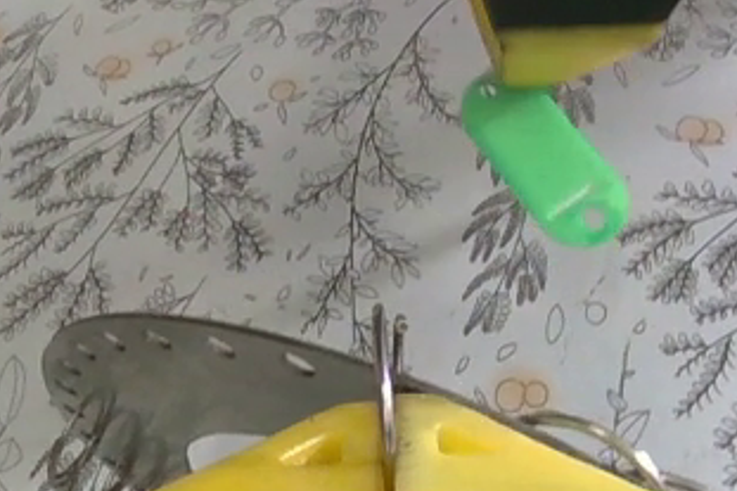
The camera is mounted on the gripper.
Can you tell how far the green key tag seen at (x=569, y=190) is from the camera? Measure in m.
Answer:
Approximately 0.207m.
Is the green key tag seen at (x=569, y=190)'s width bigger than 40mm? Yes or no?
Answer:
No.
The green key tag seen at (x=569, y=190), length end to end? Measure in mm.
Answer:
Approximately 47mm.
